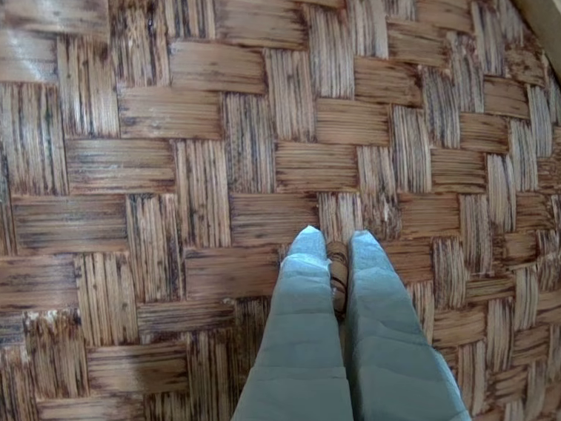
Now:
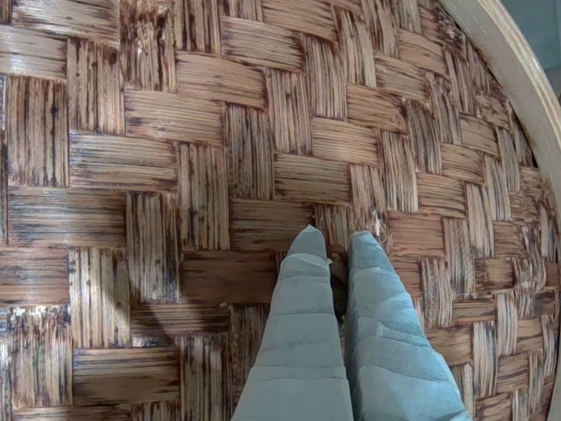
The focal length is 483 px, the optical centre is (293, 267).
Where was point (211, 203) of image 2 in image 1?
moved
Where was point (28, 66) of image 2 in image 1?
moved
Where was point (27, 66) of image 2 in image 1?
moved
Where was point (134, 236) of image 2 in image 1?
moved
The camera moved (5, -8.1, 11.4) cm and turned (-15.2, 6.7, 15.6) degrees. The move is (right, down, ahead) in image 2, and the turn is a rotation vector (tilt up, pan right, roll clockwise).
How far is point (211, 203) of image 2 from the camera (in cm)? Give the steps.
In image 1: it moved, so can't triangulate
Estimated depth ≈ 12.5 cm
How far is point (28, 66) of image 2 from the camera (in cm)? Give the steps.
In image 1: it moved, so can't triangulate
Estimated depth ≈ 10.9 cm
